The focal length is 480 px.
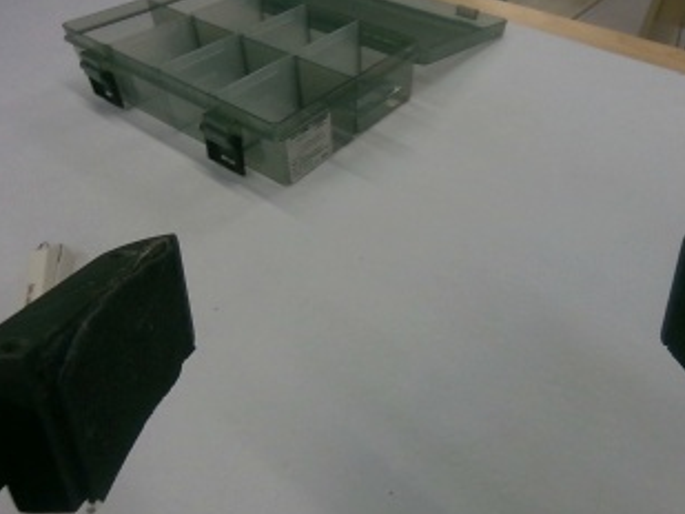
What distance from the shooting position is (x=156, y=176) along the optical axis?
0.289 meters

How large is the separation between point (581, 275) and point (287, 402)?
0.147 meters

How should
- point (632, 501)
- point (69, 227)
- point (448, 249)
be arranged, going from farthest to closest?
point (69, 227), point (448, 249), point (632, 501)

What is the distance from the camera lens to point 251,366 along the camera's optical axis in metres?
0.200

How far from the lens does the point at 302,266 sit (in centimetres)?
23.6

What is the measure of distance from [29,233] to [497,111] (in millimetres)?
286

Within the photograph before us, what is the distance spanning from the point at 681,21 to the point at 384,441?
1484 millimetres

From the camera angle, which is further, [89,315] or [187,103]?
[187,103]

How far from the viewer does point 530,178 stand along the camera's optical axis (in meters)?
0.272

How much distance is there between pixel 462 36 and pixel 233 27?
0.178 metres

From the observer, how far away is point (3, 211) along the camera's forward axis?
274mm

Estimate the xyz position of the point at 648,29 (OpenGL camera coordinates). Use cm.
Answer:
(83.2, 62.0, -122.7)

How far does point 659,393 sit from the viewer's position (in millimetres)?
178

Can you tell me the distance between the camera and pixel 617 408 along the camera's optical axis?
0.574 feet

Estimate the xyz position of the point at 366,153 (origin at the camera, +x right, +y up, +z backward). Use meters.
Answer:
(0.016, 0.063, -0.296)

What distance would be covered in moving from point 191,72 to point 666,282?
28.9 centimetres

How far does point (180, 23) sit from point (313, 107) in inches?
5.77

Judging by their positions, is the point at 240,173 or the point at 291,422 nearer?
the point at 291,422

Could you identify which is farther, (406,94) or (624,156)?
(406,94)

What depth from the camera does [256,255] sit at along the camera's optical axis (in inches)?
9.53

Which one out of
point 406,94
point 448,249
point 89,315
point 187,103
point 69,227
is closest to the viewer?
point 89,315

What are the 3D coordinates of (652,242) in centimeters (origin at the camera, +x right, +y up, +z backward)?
(15.9, 0.7, -23.2)

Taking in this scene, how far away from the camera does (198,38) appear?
13.68 inches
